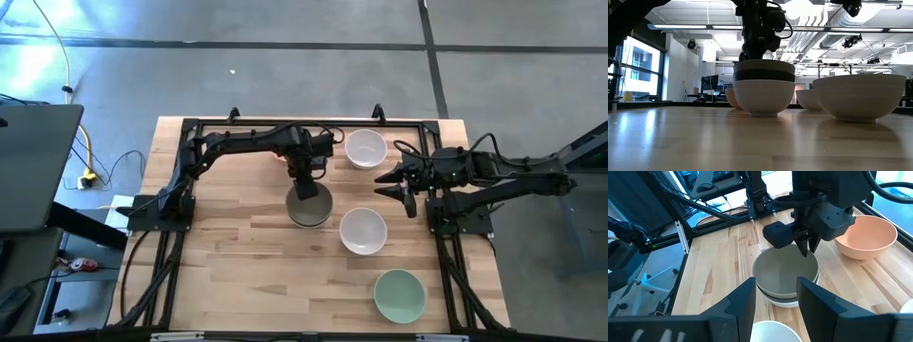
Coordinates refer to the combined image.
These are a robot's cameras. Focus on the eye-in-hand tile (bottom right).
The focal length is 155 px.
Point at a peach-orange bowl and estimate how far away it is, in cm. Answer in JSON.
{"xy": [867, 235], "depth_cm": 46.5}
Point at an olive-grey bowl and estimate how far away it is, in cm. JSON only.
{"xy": [785, 270], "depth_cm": 38.1}
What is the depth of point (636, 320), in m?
0.036
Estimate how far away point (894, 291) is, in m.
0.366
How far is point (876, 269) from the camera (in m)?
0.416
